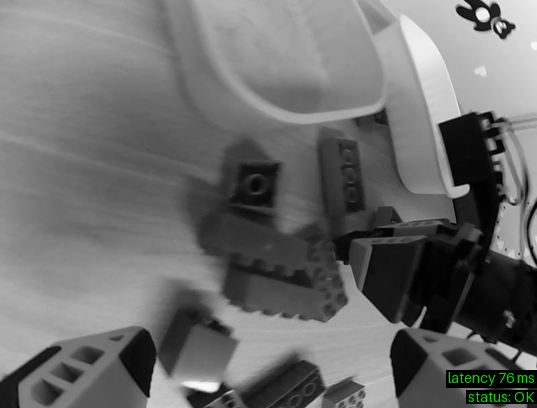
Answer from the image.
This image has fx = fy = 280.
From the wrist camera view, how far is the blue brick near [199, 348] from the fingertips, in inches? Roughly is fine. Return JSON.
{"value_in": 3}

